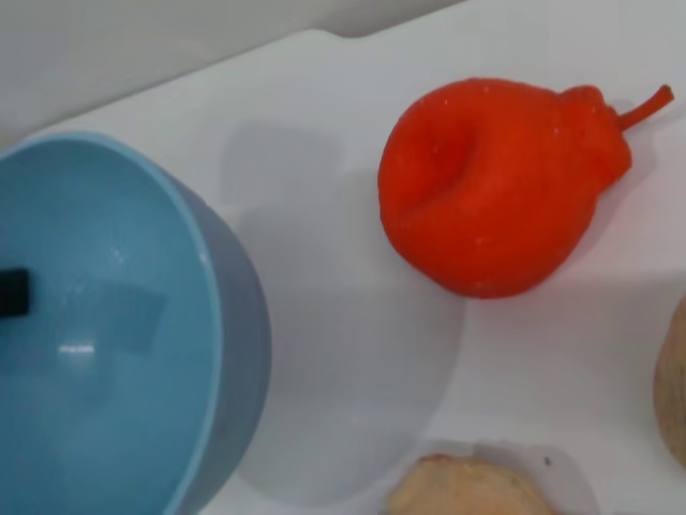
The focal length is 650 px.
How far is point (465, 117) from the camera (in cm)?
22.2
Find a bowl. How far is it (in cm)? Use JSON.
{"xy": [134, 364], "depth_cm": 26.0}
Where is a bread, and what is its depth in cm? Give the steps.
Pixel: (504, 490)
Edge pixels: (400, 485), (533, 485)
Apparent size = 533 - 400 = 133 px
Actual size ≈ 4.8 cm
Depth = focal length * actual size / apparent size = 650 * 4.8 / 133 = 23.5 cm
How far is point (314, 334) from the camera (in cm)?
30.5
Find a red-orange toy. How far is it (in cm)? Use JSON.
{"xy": [496, 168], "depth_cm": 20.8}
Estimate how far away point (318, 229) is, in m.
0.332
